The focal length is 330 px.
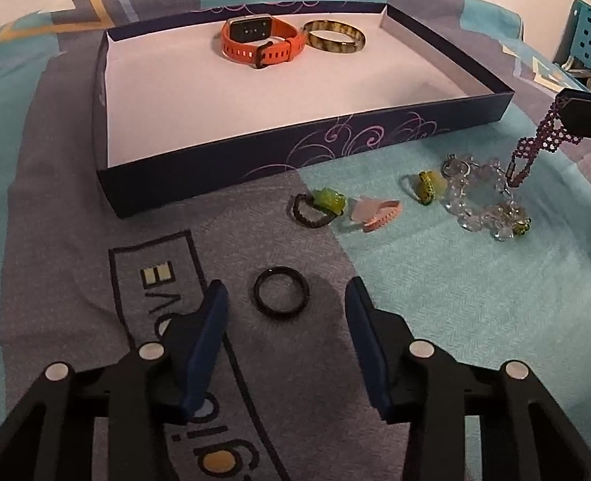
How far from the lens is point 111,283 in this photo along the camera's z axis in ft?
0.410

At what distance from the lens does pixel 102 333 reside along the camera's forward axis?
0.369 ft

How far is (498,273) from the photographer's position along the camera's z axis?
0.494 feet

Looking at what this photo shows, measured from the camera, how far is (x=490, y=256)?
0.156 meters

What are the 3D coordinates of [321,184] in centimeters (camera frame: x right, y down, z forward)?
(1.3, -2.9, 17.0)

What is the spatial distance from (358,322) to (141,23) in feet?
0.909

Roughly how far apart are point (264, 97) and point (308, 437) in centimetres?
19.5

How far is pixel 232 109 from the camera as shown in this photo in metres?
0.194

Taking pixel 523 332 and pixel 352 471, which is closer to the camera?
pixel 352 471

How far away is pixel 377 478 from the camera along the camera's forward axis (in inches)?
3.79

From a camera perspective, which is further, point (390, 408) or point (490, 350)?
point (490, 350)

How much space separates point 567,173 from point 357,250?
8.73 inches

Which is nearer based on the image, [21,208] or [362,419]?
[362,419]

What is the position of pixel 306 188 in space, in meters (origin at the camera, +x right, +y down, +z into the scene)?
(0.006, -0.026, 0.168)

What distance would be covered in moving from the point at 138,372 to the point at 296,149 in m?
0.125

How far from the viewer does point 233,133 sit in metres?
0.182

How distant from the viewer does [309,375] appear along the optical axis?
118 mm

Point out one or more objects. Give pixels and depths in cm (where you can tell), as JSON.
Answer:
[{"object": "woven strand", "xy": [535, 146]}, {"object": "mottled bangle", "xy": [335, 36]}, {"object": "smooth black ring", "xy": [281, 292]}, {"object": "shallow navy box", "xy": [298, 156], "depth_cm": 16.5}, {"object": "orange rubbery watch", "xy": [262, 41]}]
